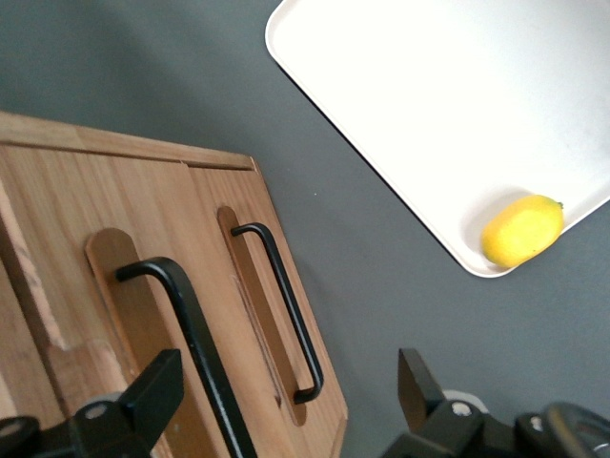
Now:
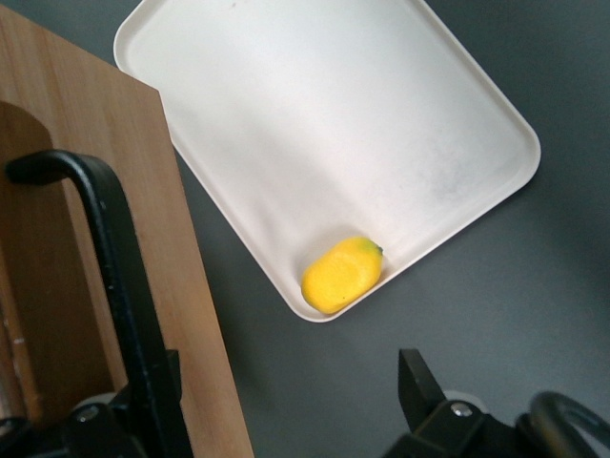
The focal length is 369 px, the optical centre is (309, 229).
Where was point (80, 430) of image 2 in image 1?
on the gripper
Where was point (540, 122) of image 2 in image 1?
out of view
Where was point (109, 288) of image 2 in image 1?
on the gripper
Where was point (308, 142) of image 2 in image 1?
[471, 113]
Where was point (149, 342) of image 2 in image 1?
on the gripper
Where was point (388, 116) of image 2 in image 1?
[553, 81]
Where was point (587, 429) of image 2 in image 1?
on the gripper
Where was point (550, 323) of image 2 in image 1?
out of view
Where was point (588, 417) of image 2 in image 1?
on the gripper
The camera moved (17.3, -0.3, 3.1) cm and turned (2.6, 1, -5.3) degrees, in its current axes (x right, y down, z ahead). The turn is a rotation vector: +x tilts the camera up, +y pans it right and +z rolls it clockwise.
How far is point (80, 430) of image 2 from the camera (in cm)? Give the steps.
In image 1: it moves with the camera, so can't triangulate
Depth by eye: about 9.2 cm
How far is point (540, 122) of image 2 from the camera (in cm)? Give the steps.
In image 1: out of view, so can't triangulate
Depth by eye: about 30.8 cm
